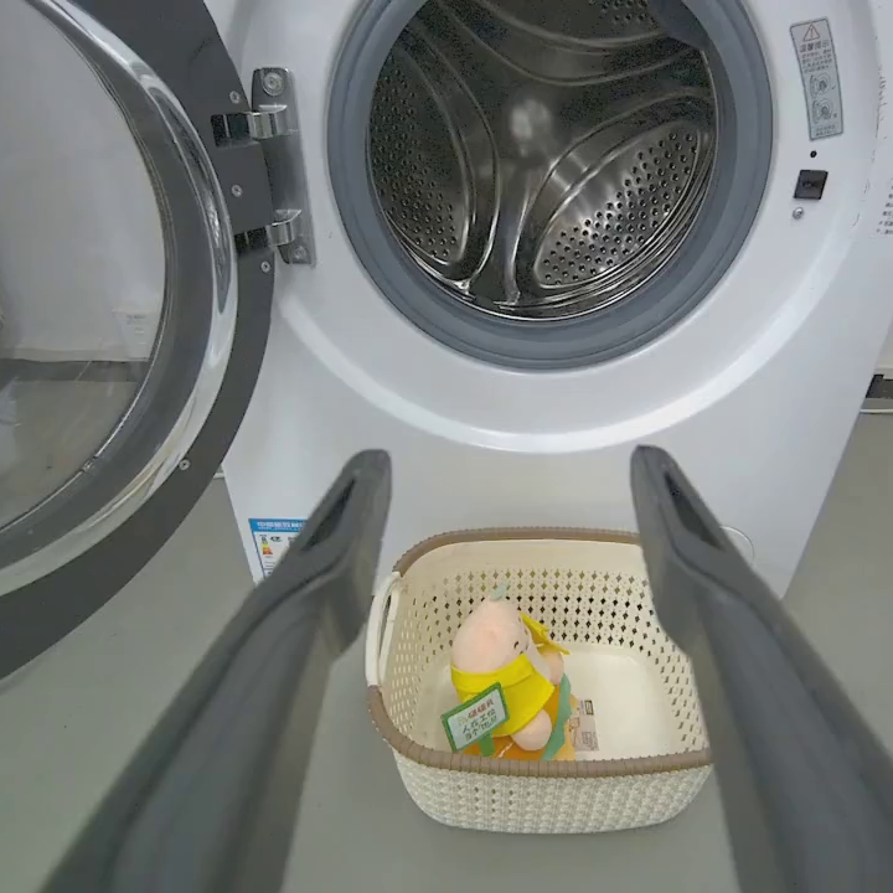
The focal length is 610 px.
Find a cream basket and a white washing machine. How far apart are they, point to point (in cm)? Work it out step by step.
Cream basket: at (572, 572), depth: about 61.7 cm
White washing machine: at (495, 237), depth: about 83.4 cm
Offset across the image: about 43.3 cm
Depth offset = 83.4 - 61.7 = 21.7 cm
Straight-line distance = sqrt(offset across the image^2 + depth offset^2) = sqrt(43.3^2 + 21.7^2) = 48.4 cm
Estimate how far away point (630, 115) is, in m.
0.791
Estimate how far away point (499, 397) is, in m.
0.562
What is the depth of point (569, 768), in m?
0.413
